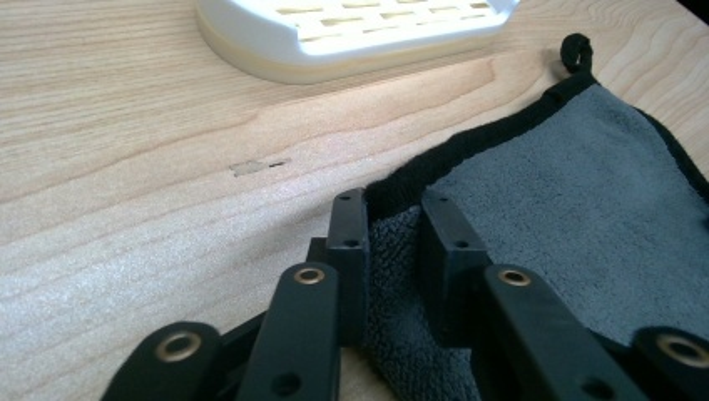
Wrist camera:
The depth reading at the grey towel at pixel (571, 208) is 14 cm.
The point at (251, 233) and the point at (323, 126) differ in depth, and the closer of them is the point at (251, 233).
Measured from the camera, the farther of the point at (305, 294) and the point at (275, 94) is the point at (275, 94).
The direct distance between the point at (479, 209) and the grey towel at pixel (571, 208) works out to 5 cm.
